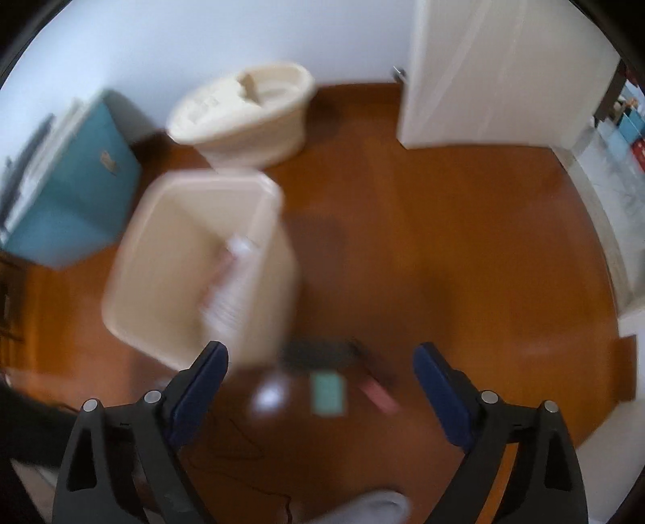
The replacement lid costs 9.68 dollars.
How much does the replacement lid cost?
The replacement lid costs 9.68 dollars.
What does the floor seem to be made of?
The floor seems to be made of polished wood or a wood-look material.
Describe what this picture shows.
A blurry wide-angle view from above an open gripper shows a reddish-brown floor with cream bins, a blue box-like container, a few small items and a white door.
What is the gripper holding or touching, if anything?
The gripper is not holding anything; its jaws are open and empty.
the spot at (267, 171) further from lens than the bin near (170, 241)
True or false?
True
